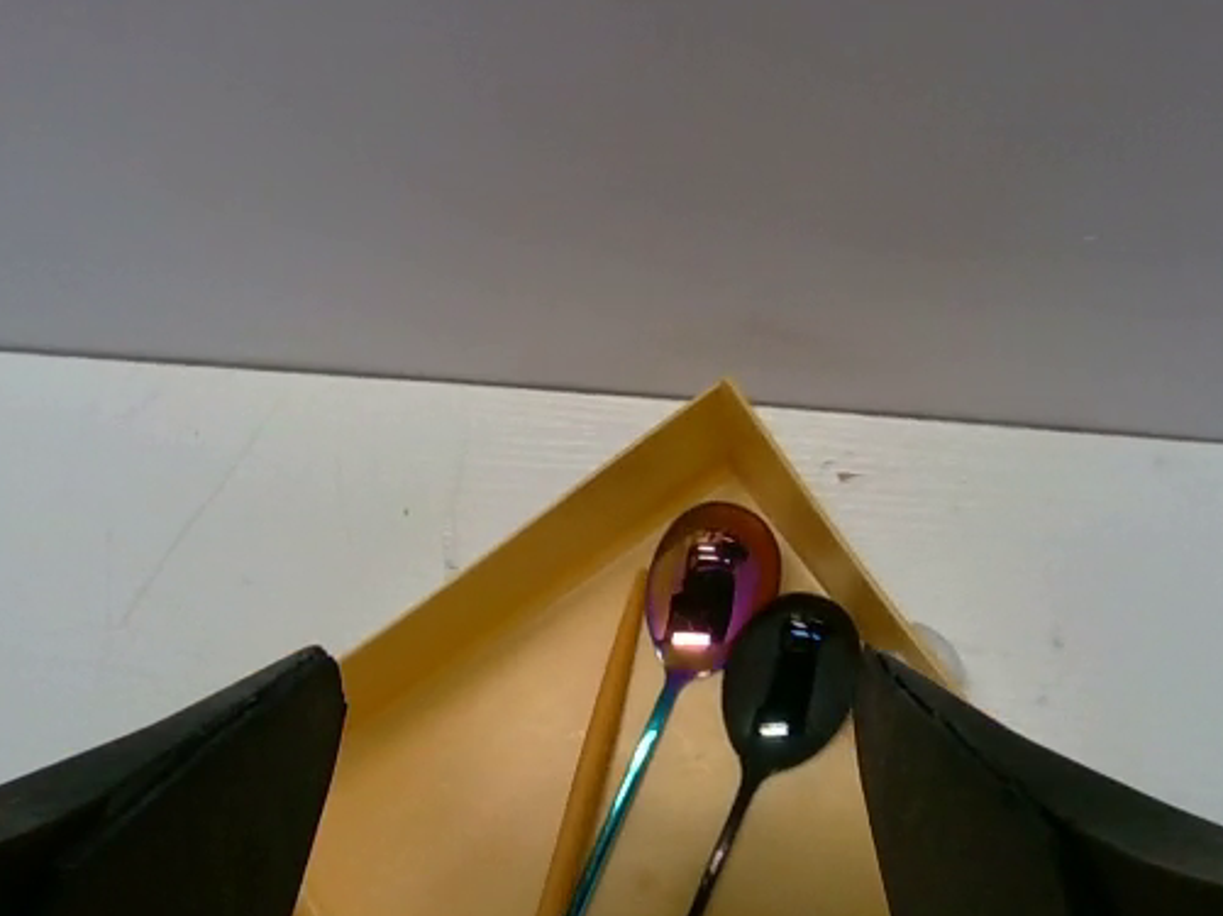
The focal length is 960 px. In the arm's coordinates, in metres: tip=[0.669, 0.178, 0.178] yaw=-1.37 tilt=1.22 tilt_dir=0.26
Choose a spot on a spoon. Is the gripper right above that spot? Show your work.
Spoon: pixel (789, 685)
Spot straight below the gripper: (691, 780)
Offset right in the image ≈ 0.030 m
Offset up in the image ≈ 0.024 m
Image right, in the arm's axes = (cos(yaw), sin(yaw)) = (cos(-1.37), sin(-1.37)) = (0.199, -0.980)
Image up, in the arm's axes = (-sin(yaw), cos(yaw)) = (0.980, 0.199)
Move = offset right × image right + offset up × image up = 0.030 × (0.199, -0.980) + 0.024 × (0.980, 0.199) = (0.029, -0.025) m
Goal = tip + move = (0.669, 0.178) + (0.029, -0.025) = (0.698, 0.153) m
Length of the move = √(0.029² + (-0.025)²) = 0.038 m
Lined up (within 0.02 m)? 0.038 ≥ 0.02, so no
